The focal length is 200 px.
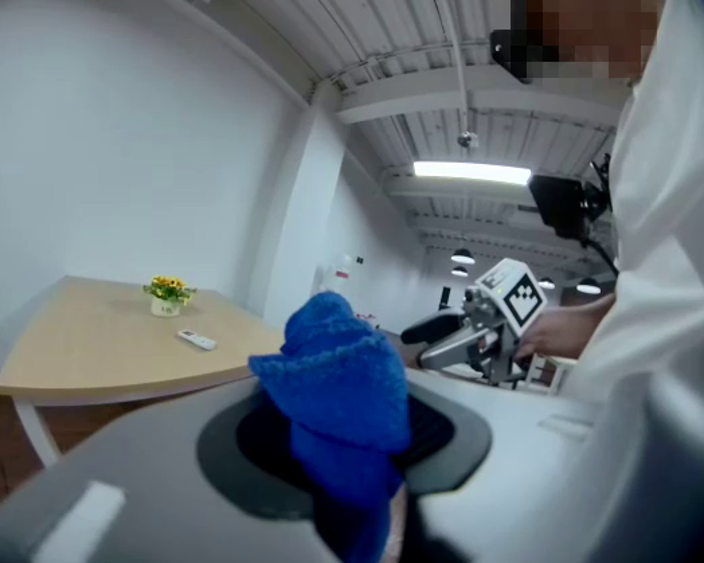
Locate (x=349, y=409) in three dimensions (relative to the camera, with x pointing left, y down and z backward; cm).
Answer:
(0.0, 4.7, -6.8)

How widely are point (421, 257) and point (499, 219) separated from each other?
197.6 centimetres

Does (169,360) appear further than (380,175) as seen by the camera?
No

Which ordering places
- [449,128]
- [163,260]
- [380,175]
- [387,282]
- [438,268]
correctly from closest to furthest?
[163,260] → [449,128] → [380,175] → [387,282] → [438,268]

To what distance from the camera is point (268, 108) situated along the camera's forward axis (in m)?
1.23

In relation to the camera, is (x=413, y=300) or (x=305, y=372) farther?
(x=413, y=300)

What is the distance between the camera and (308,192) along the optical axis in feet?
5.16

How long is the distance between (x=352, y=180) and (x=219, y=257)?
192.8 centimetres

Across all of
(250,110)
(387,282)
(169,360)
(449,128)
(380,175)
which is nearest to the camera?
(169,360)

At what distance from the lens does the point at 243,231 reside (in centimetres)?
139.2

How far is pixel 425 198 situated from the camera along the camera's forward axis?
3688 millimetres

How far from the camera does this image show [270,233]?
1500 mm

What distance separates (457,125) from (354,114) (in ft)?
3.83

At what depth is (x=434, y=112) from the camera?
5.507ft

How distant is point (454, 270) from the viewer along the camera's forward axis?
460.0 centimetres

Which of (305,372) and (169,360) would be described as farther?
(169,360)

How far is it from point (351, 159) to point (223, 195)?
5.519 feet

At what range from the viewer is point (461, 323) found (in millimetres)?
292

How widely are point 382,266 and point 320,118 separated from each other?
2.67m

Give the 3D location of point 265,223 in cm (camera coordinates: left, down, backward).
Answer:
(71.4, -48.0, -153.8)

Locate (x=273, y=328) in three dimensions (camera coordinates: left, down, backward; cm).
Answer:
(40.5, 25.1, -99.5)

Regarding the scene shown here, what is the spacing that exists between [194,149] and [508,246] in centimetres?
561.7

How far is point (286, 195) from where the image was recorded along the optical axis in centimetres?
145.6
